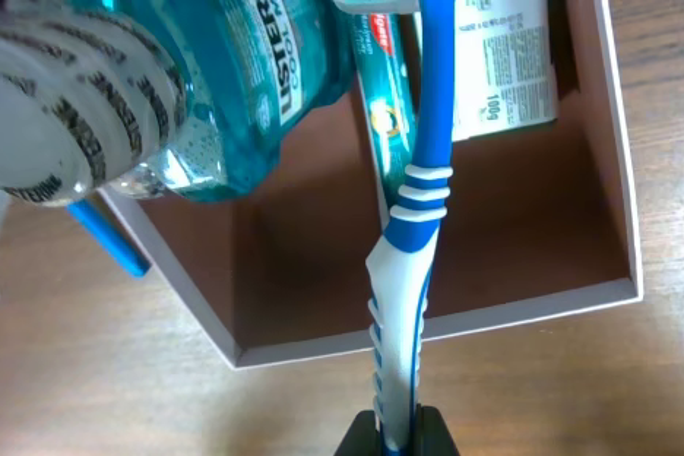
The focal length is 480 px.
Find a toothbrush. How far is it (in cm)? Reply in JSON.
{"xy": [399, 260], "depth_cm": 7.7}
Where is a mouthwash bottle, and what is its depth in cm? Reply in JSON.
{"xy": [149, 88], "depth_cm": 9.8}
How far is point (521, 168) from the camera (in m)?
0.248
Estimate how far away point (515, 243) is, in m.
0.241
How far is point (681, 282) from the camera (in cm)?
27.2
